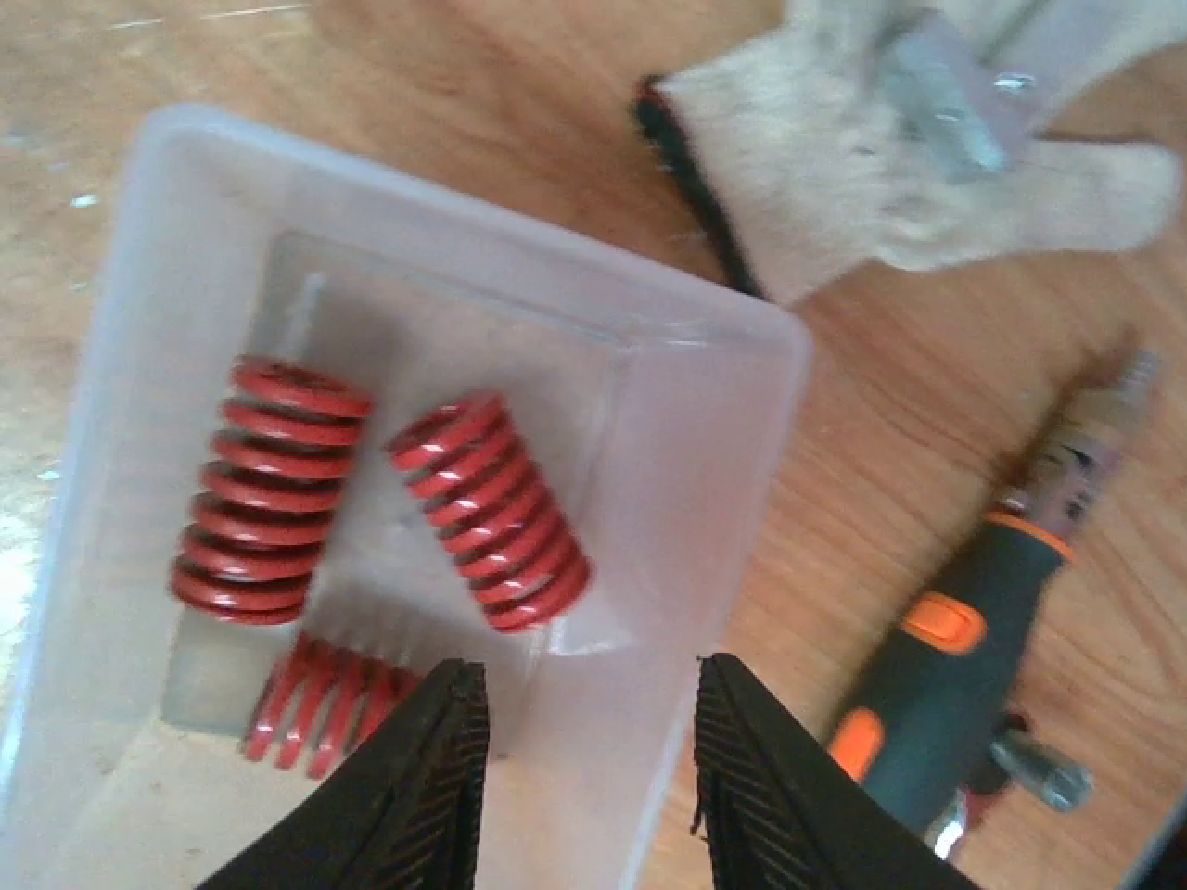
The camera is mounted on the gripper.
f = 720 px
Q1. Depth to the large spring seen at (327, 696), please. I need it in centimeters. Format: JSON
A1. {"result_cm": 16.2}

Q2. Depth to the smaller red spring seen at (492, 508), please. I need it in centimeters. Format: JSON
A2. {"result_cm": 15.9}

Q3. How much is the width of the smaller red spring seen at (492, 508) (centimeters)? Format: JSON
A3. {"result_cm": 2.6}

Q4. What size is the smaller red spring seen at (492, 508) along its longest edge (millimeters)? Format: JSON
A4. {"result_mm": 55}

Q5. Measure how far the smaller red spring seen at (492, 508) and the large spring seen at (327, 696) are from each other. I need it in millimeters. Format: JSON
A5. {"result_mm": 57}

